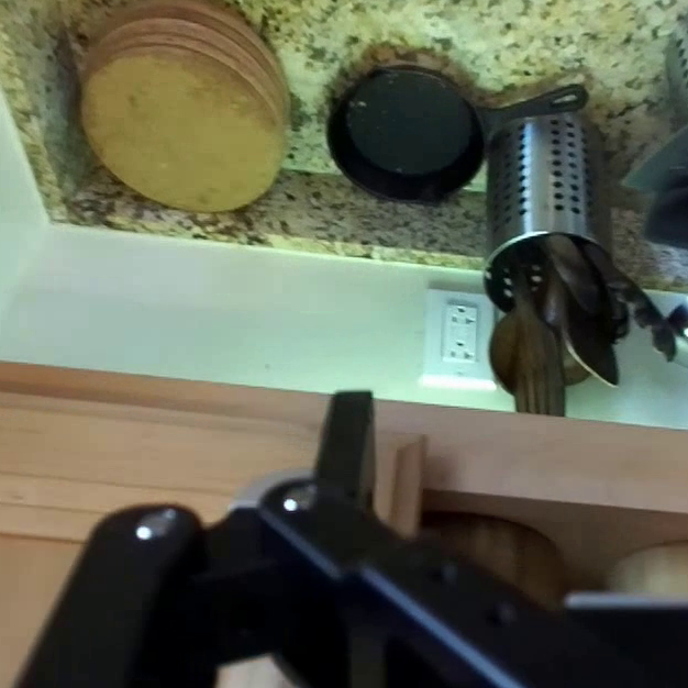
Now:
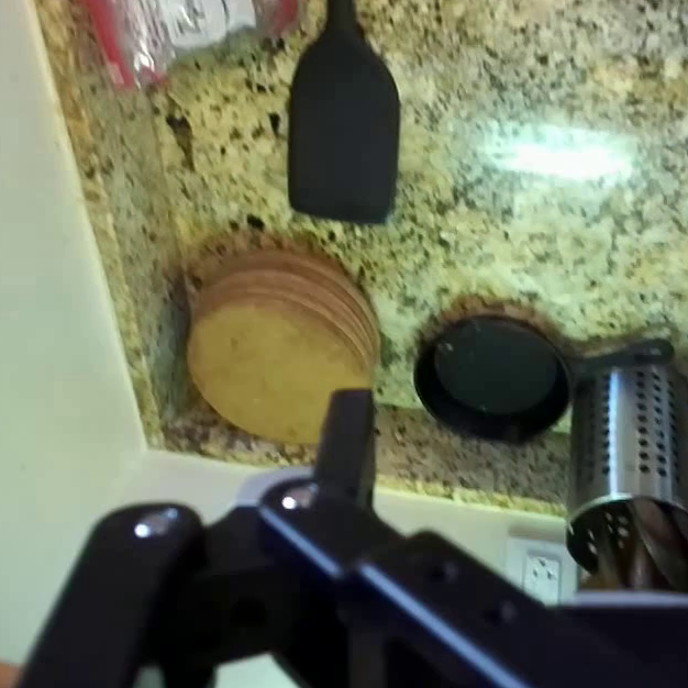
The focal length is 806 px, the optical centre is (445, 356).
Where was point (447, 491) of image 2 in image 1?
[366, 250]
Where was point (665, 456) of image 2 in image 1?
[579, 196]
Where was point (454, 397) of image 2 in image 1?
[369, 159]
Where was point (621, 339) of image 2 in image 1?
[536, 87]
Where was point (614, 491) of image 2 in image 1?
[530, 230]
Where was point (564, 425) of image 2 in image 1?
[479, 183]
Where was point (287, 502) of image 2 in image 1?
on the gripper
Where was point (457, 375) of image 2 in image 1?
[371, 135]
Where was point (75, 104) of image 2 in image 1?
out of view
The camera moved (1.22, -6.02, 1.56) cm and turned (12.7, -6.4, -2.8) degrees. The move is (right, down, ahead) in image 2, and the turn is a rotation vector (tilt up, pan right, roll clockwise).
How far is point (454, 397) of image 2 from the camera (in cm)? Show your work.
Same point in image 1: (369, 159)
Lens distortion: small
With the camera's turn undone = (369, 159) rotated by (-12.7, 6.4, 2.8) degrees = (466, 341)
Shift in y = 341 - 397 = -56 px
Pixels from centre = 341 - 356 = -15 px
Depth = (focal length * move down - pixels from centre * move ahead) / shift = (806 * (-6.02) - (-15) * 1.56) / (-56) = (-4852.12 - (-23.4)) / (-56) = -4828.72 / (-56) = 86.2 cm
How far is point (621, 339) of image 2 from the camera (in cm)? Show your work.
Same point in image 1: (536, 87)
Lens distortion: small
With the camera's turn undone = (536, 87) rotated by (-12.7, 6.4, 2.8) degrees = (631, 278)
Shift in y = 278 - 339 = -61 px
Pixels from centre = 278 - 356 = -78 px
Depth = (focal length * move down - pixels from centre * move ahead) / shift = (806 * (-6.02) - (-78) * 1.56) / (-61) = (-4852.12 - (-121.68)) / (-61) = -4730.44 / (-61) = 77.5 cm
